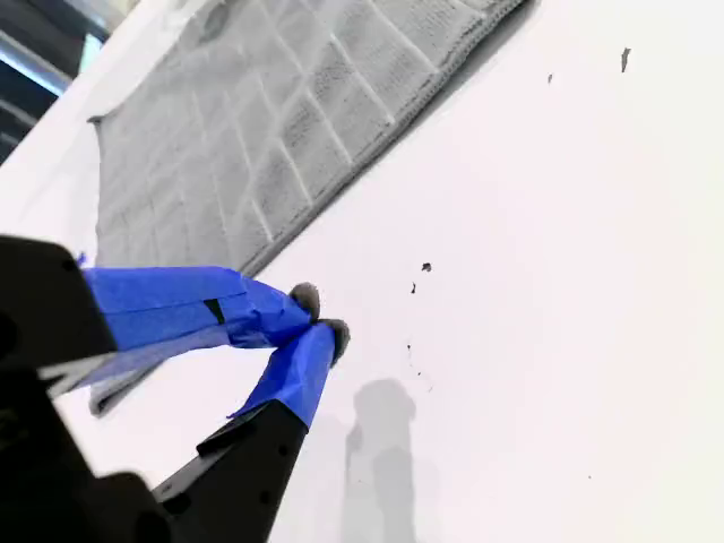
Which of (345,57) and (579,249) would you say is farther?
(345,57)

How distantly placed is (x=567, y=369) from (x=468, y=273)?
4.4cm

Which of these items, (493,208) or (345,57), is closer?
(493,208)

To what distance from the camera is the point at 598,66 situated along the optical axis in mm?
169

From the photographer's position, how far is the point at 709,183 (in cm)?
13.3

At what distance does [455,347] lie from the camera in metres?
0.15

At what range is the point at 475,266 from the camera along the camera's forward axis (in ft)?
0.53

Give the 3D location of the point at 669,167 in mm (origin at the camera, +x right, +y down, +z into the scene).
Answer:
(83, -28, 141)

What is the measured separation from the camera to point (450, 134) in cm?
19.4

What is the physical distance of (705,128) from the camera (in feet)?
0.46

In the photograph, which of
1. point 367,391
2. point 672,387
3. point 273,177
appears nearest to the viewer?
point 672,387

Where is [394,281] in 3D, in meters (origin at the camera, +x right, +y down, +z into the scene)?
(0.010, 0.004, 0.178)

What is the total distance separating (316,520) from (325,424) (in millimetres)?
28

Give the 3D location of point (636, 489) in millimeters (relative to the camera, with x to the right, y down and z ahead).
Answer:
(60, 49, 114)

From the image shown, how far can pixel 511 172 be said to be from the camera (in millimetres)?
170

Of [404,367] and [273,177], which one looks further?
[273,177]

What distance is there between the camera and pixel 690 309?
0.405 ft

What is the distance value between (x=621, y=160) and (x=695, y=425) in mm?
76

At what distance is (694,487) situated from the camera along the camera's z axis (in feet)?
0.36

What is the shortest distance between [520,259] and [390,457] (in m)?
0.07

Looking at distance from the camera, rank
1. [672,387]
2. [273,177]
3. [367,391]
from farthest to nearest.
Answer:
1. [273,177]
2. [367,391]
3. [672,387]

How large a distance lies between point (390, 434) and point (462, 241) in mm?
66

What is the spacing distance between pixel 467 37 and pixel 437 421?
14.6 centimetres
